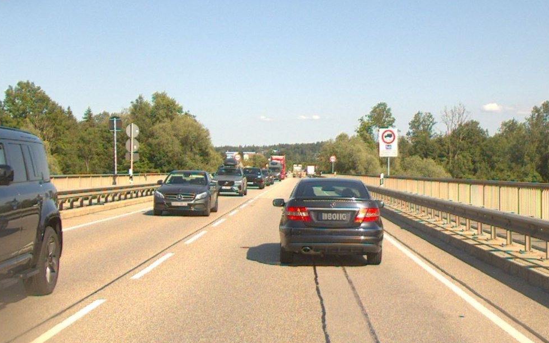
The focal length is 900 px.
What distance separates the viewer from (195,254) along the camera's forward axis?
52.5 ft

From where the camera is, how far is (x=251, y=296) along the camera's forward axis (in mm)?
10841

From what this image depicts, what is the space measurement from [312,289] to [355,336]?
11.0 ft

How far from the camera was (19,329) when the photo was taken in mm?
8612

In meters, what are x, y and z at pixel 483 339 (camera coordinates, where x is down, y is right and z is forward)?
(1.45, 1.90, 8.08)

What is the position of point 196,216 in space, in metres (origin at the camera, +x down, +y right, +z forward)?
(1.37, -2.45, 28.72)

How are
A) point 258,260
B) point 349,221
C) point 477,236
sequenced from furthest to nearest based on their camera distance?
1. point 477,236
2. point 258,260
3. point 349,221

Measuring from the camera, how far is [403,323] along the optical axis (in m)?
9.04

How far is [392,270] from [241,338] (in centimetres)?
606

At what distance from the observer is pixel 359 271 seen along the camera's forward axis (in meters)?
13.6

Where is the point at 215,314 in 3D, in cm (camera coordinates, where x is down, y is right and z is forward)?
(145, -63, 963)

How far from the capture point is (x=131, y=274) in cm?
1312

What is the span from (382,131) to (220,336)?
42.8 metres

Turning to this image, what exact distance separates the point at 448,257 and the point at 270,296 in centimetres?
580

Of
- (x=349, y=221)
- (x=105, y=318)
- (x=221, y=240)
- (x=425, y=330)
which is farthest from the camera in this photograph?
(x=221, y=240)

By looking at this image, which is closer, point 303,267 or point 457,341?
point 457,341

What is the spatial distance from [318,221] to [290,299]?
305 cm

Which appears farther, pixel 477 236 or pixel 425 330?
pixel 477 236

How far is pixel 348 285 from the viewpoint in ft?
39.2

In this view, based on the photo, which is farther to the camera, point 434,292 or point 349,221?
point 349,221

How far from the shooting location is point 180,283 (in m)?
12.1

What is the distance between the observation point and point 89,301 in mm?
10461

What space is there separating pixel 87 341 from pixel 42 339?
42cm
